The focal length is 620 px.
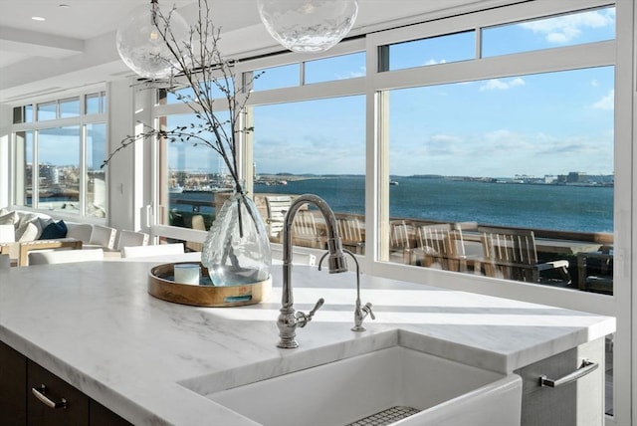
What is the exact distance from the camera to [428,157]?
429cm

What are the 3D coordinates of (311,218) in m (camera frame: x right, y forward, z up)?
(-0.06, 5.32, -0.05)

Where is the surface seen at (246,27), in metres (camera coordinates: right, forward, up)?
(-0.54, 4.64, 1.39)

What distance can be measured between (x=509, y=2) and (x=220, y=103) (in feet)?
10.8

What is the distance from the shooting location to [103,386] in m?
1.27

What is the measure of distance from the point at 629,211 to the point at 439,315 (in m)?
1.80

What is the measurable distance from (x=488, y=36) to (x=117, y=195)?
5.23m

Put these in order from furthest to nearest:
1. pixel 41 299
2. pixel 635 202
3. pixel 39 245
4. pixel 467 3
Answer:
pixel 39 245 > pixel 467 3 > pixel 635 202 > pixel 41 299

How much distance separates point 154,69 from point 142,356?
1553mm

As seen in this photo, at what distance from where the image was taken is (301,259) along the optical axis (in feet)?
12.8

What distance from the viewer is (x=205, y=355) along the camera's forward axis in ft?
4.87

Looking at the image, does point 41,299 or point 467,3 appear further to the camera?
point 467,3

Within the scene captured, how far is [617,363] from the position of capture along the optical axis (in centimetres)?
327

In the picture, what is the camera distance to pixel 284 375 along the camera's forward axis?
1484 mm

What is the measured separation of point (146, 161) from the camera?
24.2 ft

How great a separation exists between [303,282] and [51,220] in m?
6.06

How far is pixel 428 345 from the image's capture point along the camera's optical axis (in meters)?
1.65

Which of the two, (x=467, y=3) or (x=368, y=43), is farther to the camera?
(x=368, y=43)

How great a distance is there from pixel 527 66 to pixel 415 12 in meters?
0.82

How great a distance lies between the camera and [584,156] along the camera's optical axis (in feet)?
11.2

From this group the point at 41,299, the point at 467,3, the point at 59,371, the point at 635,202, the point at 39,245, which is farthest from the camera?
the point at 39,245

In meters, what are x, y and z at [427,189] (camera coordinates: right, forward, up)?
(0.76, 4.31, 0.16)
